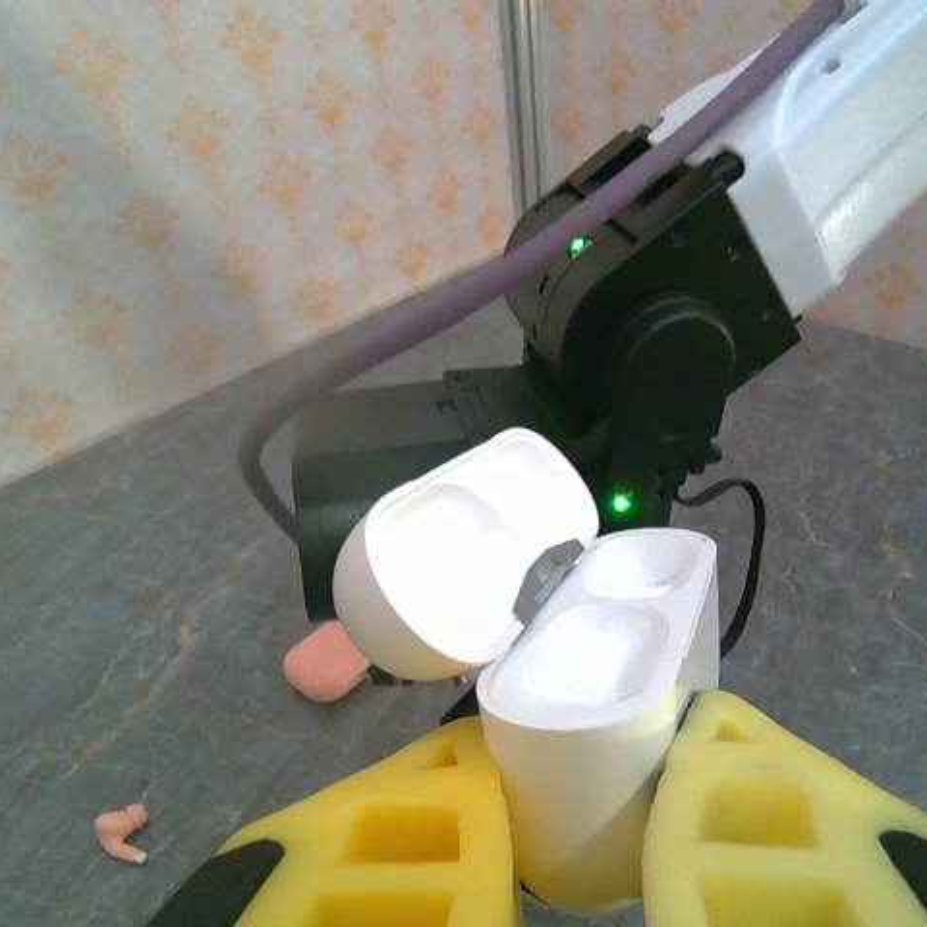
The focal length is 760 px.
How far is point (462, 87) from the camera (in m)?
0.885
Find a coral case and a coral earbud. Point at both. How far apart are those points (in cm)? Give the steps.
Coral case: at (325, 663), depth ≈ 43.5 cm
Coral earbud: at (122, 831), depth ≈ 36.5 cm
Gap across the image ≈ 10.0 cm
Depth gap = 43.5 − 36.5 = 7.0 cm
Distance = √(gap across the image² + depth gap²) = √(10.0² + 7.0²) = 12.2 cm
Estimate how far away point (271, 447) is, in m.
0.650
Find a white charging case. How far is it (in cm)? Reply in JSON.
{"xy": [601, 676], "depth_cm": 8.2}
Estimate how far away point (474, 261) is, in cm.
99.3
